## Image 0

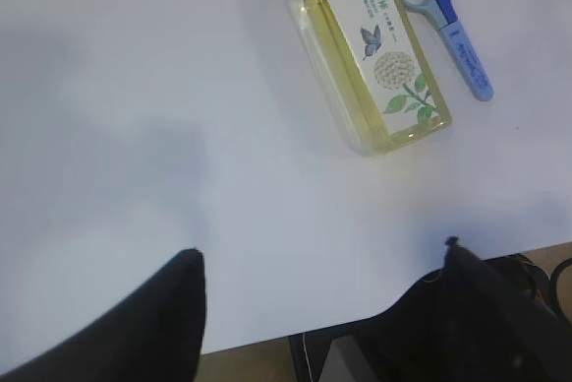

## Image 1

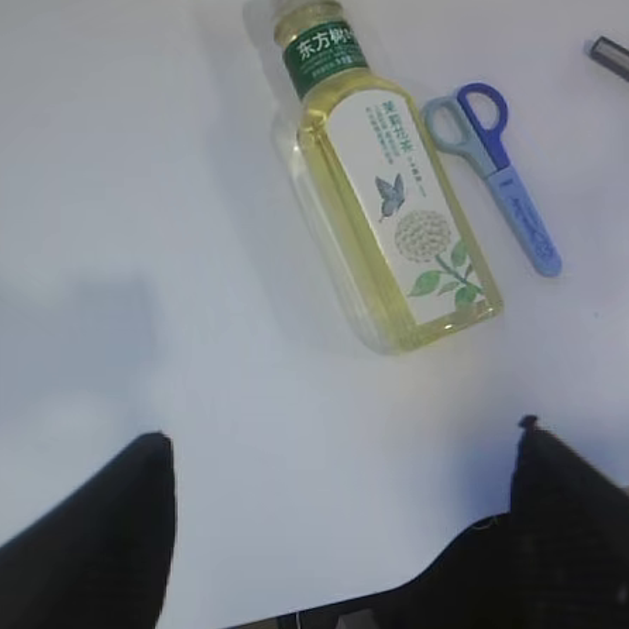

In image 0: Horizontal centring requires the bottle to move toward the left.
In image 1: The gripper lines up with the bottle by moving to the right.
